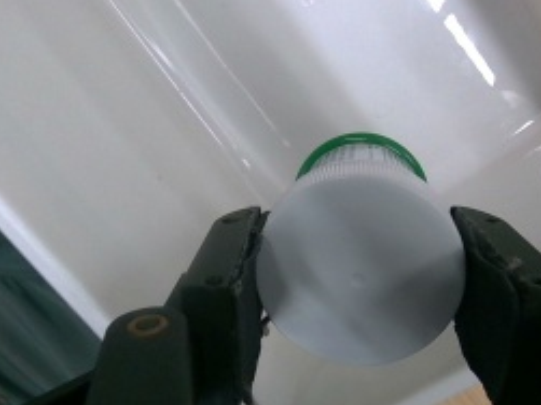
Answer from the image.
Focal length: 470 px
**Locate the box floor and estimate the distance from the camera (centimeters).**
(313,59), 21.6cm

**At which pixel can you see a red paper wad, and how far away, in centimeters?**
I can't see the red paper wad here.

